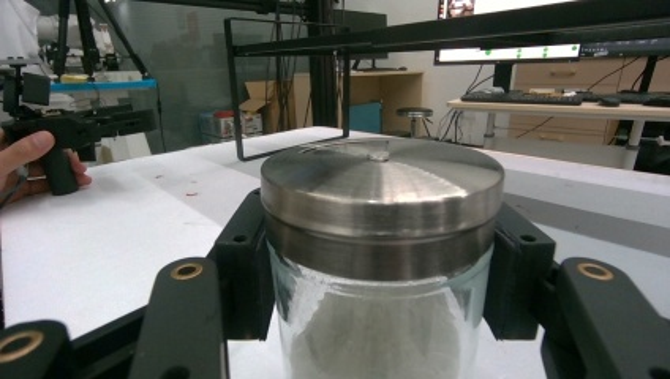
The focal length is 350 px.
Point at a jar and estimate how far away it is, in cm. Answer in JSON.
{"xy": [383, 204], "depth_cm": 6.1}
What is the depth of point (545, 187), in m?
0.337
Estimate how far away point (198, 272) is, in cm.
6.8
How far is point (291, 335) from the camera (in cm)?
8.1
